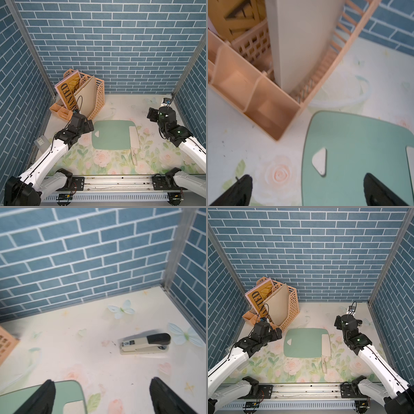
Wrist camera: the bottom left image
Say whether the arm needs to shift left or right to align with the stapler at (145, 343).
right
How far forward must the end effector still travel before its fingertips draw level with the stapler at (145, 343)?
22 centimeters
